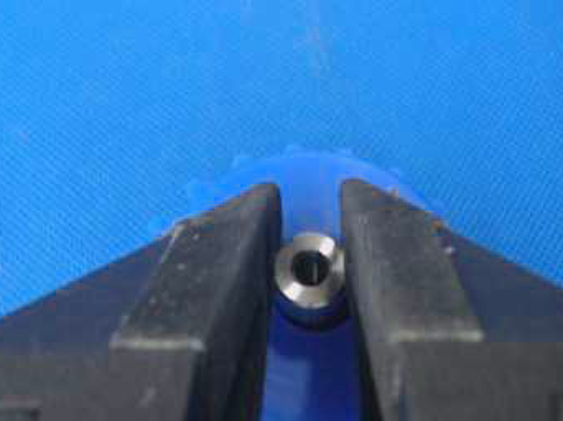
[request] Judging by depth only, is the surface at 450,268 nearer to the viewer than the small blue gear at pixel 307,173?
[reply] Yes.
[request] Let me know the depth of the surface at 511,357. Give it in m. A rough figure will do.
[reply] 0.09 m.
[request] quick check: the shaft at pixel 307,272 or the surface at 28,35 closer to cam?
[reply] The shaft at pixel 307,272.
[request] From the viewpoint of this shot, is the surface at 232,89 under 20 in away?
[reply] Yes.
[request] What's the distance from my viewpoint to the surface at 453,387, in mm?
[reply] 88 mm.
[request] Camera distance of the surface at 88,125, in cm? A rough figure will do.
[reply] 23 cm.
